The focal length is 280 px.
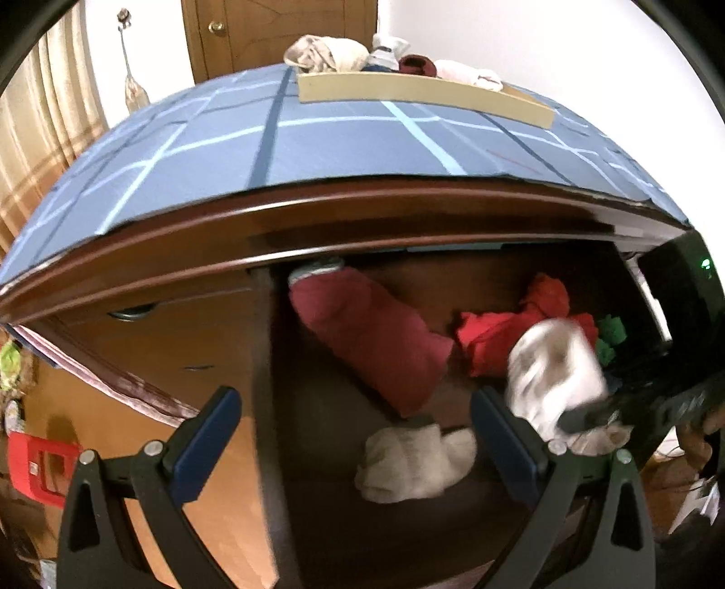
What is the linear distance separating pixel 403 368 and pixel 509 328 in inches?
3.98

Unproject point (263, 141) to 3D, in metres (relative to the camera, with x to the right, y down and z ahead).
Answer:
(-0.061, -0.112, 0.153)

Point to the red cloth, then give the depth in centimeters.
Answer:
[494,335], 21.2 centimeters

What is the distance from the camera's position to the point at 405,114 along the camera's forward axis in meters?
0.188

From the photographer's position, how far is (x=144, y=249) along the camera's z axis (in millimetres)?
115

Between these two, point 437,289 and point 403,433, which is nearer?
point 403,433

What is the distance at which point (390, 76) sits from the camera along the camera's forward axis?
0.188m

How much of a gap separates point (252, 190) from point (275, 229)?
0.92 inches

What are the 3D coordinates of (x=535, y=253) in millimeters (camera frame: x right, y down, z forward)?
(226, -71, 291)

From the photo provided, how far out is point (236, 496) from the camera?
0.665 m

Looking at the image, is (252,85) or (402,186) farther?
(252,85)

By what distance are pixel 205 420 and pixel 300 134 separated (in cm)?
17.3

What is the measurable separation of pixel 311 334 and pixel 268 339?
7.6 cm

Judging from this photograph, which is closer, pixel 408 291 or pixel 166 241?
pixel 166 241

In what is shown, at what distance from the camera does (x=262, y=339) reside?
0.510 feet

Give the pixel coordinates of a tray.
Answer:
[421,93]

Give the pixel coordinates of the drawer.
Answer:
(281, 407)

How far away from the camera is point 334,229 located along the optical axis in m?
0.140

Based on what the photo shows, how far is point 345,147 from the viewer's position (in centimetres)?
14.4

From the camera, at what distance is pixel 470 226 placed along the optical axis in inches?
5.98
